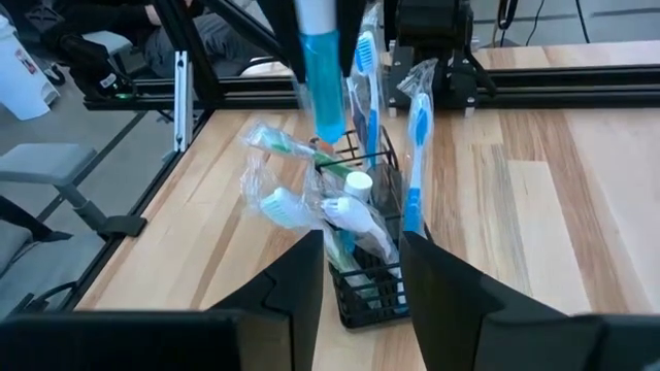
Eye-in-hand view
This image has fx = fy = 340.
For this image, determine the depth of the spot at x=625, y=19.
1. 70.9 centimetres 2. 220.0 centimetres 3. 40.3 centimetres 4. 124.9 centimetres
2
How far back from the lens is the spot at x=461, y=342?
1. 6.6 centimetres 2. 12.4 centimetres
1
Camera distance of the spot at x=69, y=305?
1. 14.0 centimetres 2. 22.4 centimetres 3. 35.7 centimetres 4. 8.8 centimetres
3
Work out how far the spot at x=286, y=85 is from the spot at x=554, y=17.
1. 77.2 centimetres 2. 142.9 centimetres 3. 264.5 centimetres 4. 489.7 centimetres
3
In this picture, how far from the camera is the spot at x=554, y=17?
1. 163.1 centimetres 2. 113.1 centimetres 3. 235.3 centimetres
3
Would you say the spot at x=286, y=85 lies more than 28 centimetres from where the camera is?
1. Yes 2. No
1
